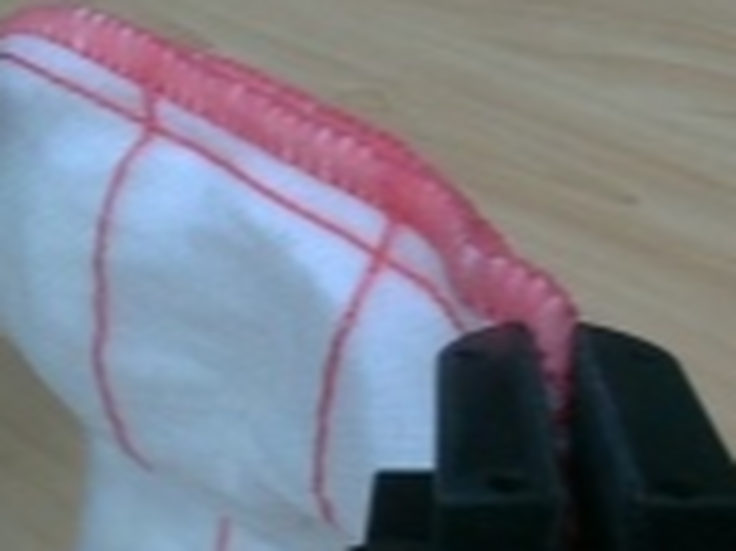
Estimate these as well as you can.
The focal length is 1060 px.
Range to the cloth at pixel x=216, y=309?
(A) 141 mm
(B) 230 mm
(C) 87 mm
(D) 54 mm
A

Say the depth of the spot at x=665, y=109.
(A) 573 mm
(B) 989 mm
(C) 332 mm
C

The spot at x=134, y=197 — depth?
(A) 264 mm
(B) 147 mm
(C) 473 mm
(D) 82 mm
B

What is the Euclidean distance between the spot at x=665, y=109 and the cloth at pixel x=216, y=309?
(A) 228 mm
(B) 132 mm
A

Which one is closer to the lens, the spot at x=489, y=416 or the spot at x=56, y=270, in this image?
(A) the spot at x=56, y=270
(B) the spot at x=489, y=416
B

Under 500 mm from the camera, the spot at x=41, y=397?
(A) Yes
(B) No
A

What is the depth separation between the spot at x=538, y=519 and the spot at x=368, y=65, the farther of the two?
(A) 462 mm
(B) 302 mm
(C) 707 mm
B

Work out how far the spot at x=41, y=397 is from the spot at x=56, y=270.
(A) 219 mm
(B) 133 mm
B

